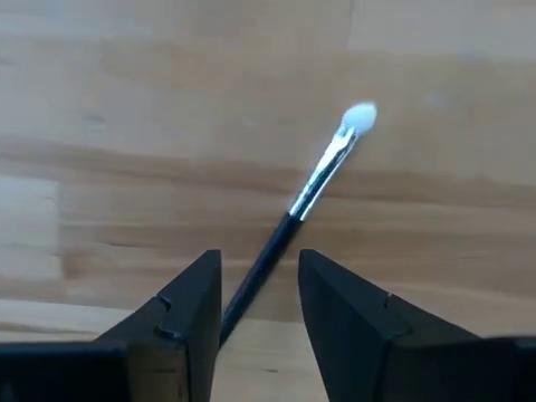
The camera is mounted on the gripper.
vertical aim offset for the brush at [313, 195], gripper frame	up: 17mm
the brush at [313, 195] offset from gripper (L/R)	right: 15mm
